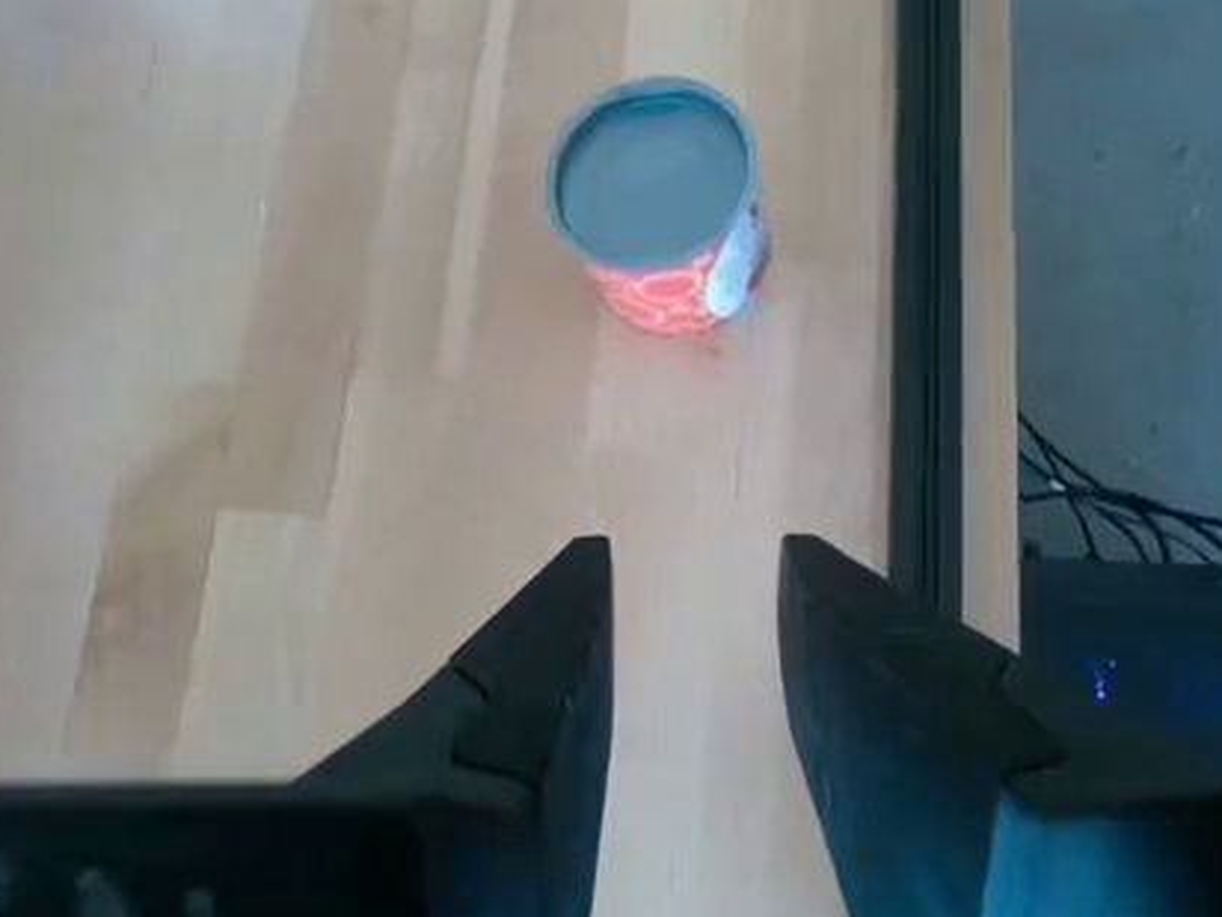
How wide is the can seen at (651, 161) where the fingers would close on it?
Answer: 6.2 cm.
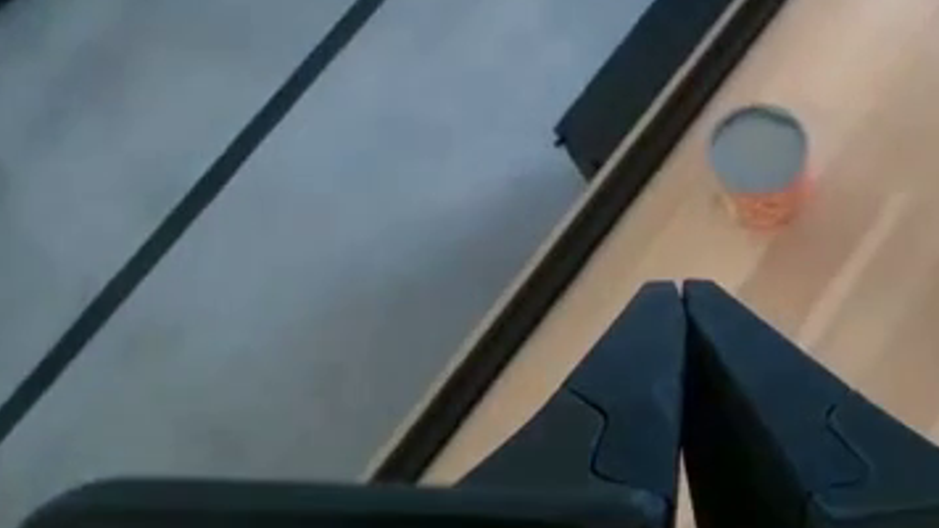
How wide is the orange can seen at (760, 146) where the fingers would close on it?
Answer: 5.9 cm.
